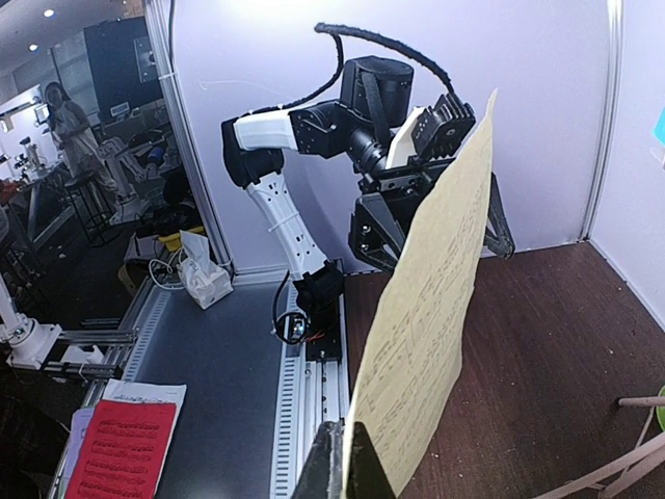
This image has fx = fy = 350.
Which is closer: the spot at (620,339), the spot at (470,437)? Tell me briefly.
The spot at (470,437), it seems.
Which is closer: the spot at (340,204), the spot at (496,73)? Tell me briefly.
The spot at (496,73), it seems.
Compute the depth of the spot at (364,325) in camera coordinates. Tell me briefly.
Approximately 714 mm.
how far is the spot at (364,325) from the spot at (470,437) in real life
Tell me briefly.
I get 315 mm.
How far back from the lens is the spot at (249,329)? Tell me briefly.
About 741 mm from the camera.
